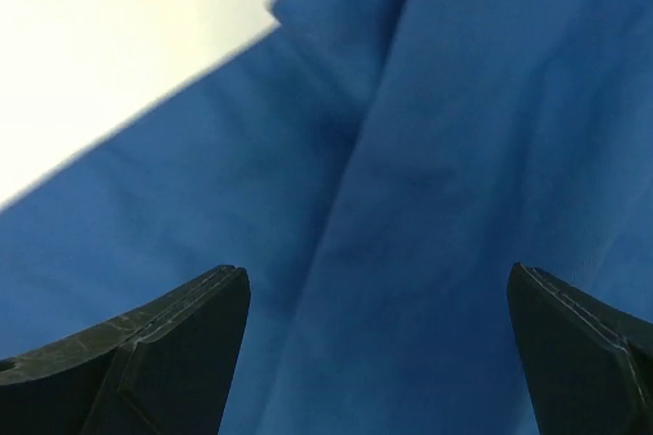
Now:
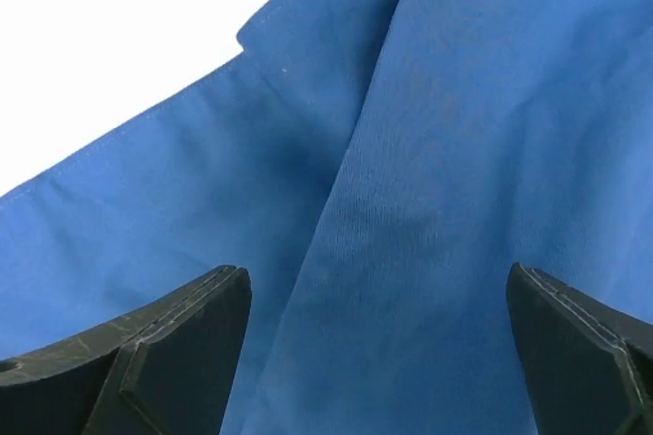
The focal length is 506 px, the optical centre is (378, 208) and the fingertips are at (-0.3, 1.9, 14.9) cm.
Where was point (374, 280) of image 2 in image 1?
[396, 230]
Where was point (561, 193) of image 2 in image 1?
[575, 146]
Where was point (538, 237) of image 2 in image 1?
[551, 188]
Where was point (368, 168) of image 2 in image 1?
[389, 127]
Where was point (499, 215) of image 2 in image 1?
[514, 167]
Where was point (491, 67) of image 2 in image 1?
[508, 29]
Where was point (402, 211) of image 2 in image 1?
[422, 165]
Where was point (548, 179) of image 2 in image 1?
[562, 133]
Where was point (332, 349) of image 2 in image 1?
[362, 295]
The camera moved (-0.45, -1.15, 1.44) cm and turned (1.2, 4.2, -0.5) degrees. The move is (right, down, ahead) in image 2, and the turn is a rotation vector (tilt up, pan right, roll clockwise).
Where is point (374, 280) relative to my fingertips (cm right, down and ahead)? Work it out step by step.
Match in image 1: (396, 230)
Lens distortion: small
With the camera's turn undone = (396, 230) rotated by (-1.2, -4.2, 0.5) degrees = (359, 241)
Parallax in y = 241 - 280 = -39 px
Pixels from centre = 241 - 208 = 33 px
Depth = (focal length * move down - pixels from centre * move ahead) / parallax = (506 * (-1.15) - 33 * 1.44) / (-39) = (-581.9 - 47.52) / (-39) = -629.42 / (-39) = 16.1 cm
Right of the camera = (x - centre x) * depth / focal length = (374 - 378) * 16.1 / 506 = -0.1 cm
Down from the camera = (y - centre y) * depth / focal length = (280 - 208) * 16.1 / 506 = 2.3 cm
Offset = (right, down, depth) - fingertips = (-0.1, 2.3, 16.1) - (-0.3, 1.9, 14.9) = (0.2, 0.4, 1.2) cm
Would closing now pinch that exact spot? maybe
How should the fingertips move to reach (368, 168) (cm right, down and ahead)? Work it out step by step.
Match in image 1: (389, 127)
Lens distortion: small
With the camera's turn undone = (389, 127) rotated by (-1.2, -4.2, 0.5) degrees = (353, 138)
Parallax in y = 138 - 168 = -30 px
Pixels from centre = 138 - 208 = -70 px
Depth = (focal length * move down - pixels from centre * move ahead) / parallax = (506 * (-1.15) - (-70) * 1.44) / (-30) = (-581.9 - (-100.8)) / (-30) = -481.1 / (-30) = 16.0 cm
Right of the camera = (x - centre x) * depth / focal length = (368 - 378) * 16.0 / 506 = -0.3 cm
Down from the camera = (y - centre y) * depth / focal length = (168 - 208) * 16.0 / 506 = -1.3 cm
Offset = (right, down, depth) - fingertips = (-0.3, -1.3, 16.0) - (-0.3, 1.9, 14.9) = (0.0, -3.2, 1.1) cm
Would closing now pinch that exact spot? no
